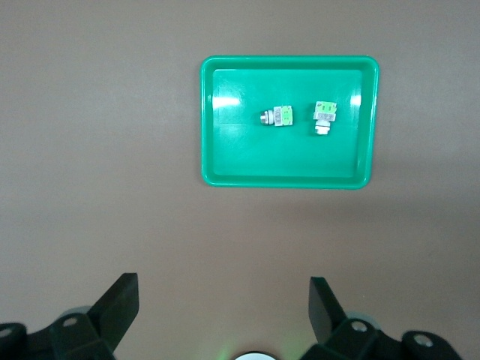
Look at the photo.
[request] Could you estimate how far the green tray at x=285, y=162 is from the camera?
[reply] 604 mm
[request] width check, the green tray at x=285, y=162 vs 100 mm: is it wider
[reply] yes
